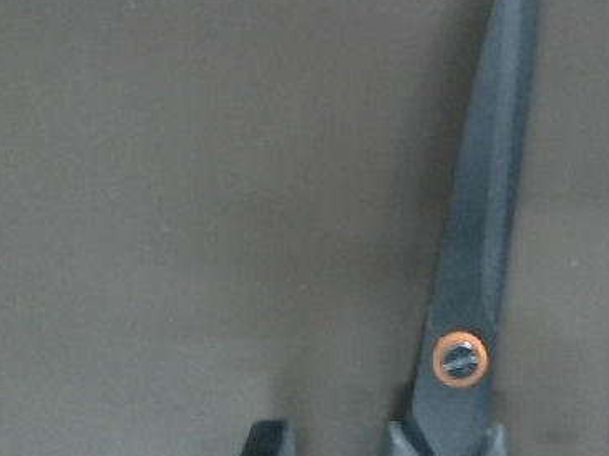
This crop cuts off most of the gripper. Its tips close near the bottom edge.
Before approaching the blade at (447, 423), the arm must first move 0.1 cm to the left and 1.2 cm up.
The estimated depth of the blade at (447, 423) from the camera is 14.7 cm.
